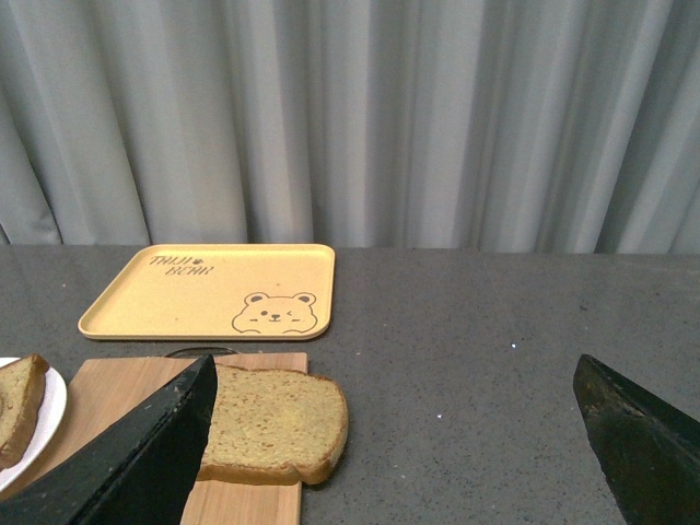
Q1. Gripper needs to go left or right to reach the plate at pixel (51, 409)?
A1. left

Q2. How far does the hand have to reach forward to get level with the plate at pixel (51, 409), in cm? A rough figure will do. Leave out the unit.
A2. 20

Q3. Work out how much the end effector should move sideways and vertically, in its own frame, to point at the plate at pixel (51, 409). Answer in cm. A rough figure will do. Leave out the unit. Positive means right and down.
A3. [-28, 24]

